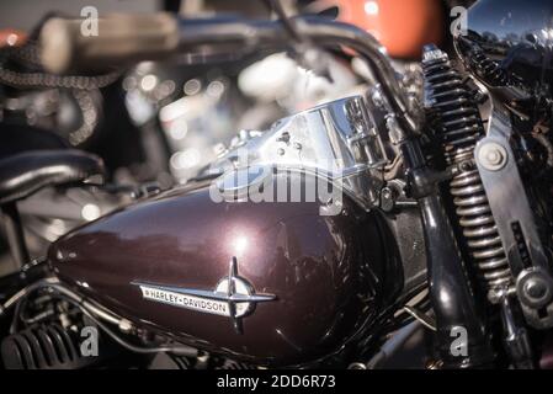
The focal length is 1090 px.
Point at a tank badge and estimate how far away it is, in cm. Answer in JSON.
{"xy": [214, 301], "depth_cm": 153.8}
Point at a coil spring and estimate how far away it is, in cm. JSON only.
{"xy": [469, 177], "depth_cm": 147.2}
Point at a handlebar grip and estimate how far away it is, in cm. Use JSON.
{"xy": [107, 42], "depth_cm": 111.9}
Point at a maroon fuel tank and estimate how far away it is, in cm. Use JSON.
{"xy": [249, 249], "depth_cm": 151.0}
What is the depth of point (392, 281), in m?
1.552
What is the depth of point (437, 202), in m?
1.471
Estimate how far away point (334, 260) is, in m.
1.489
